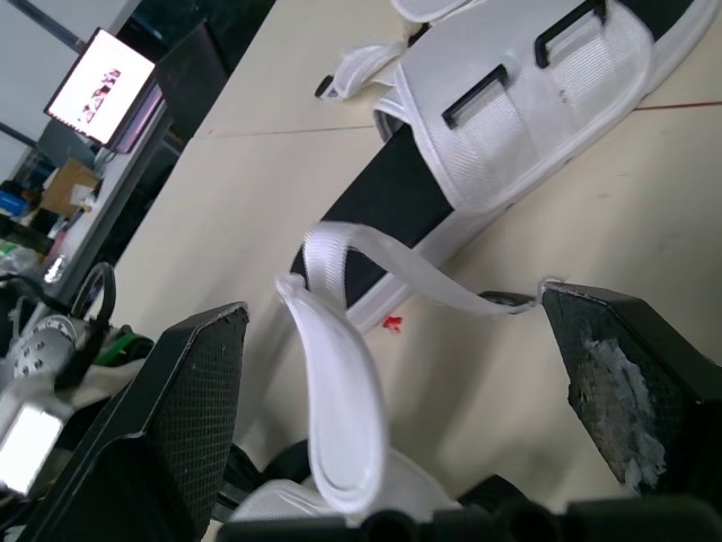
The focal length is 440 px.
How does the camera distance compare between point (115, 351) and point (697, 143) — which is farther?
point (115, 351)

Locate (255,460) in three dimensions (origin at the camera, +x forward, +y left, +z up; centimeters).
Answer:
(25.5, 6.2, -10.7)

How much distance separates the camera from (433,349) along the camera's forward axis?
8.13 inches

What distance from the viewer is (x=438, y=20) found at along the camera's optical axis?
255mm

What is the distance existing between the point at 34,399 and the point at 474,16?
0.27m

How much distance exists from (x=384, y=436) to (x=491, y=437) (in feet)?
0.22

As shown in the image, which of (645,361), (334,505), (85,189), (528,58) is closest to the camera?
(645,361)

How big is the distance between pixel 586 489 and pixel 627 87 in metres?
0.16

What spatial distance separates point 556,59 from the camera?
0.585 ft

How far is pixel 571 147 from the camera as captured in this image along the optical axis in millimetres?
194

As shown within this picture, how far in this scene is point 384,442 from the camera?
0.12 metres

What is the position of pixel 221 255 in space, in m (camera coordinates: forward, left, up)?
(0.409, 0.131, 0.019)

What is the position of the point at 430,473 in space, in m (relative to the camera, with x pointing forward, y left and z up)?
(0.180, -0.028, -0.081)

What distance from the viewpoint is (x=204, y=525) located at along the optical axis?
0.07 meters

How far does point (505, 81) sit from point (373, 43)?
9.91 inches

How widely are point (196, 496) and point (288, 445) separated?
18.0 centimetres

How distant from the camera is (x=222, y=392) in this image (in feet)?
0.28

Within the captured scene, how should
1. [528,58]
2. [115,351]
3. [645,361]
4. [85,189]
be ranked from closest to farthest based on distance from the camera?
[645,361] < [528,58] < [115,351] < [85,189]

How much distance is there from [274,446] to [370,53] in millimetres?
271

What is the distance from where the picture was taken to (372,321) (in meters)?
0.24

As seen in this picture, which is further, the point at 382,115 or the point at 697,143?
the point at 382,115

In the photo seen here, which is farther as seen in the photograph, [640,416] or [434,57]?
[434,57]

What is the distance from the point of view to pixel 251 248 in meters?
0.38
